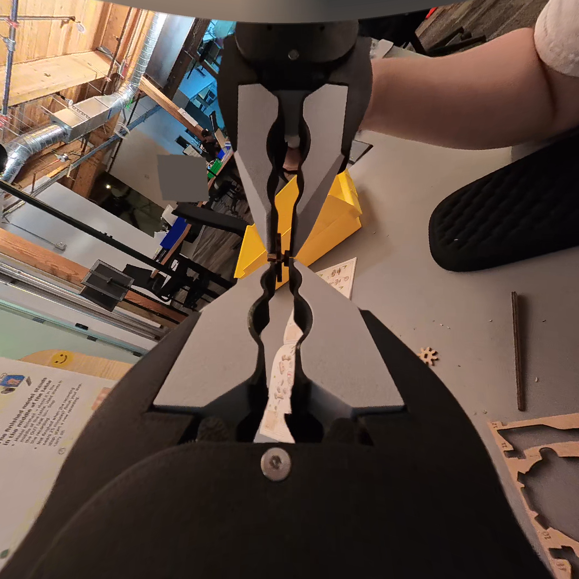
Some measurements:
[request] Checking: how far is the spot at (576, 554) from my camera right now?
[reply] 15.7 cm
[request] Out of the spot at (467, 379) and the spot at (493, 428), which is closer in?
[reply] the spot at (493, 428)
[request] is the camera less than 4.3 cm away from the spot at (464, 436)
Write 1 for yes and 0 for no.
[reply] 0
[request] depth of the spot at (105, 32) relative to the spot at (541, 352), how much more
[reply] 419.6 cm
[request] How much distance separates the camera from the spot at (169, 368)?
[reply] 7.4 cm
